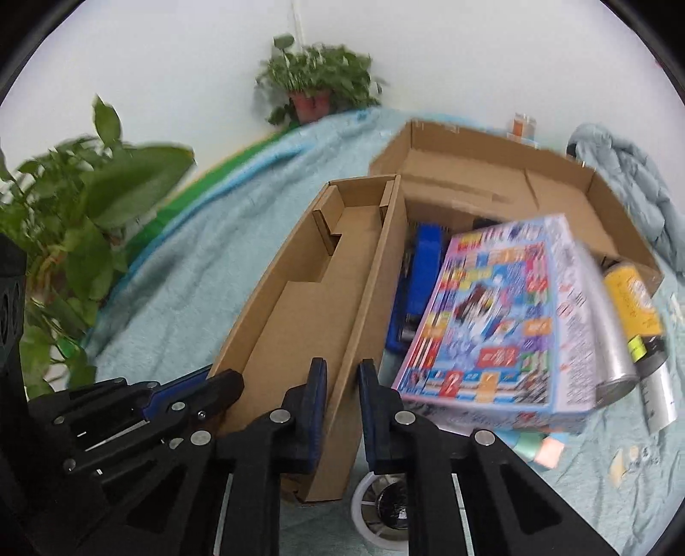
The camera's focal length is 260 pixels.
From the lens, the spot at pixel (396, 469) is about 64 millimetres away.
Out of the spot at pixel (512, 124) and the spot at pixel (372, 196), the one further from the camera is the spot at pixel (512, 124).
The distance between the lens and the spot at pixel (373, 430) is 75 millimetres.
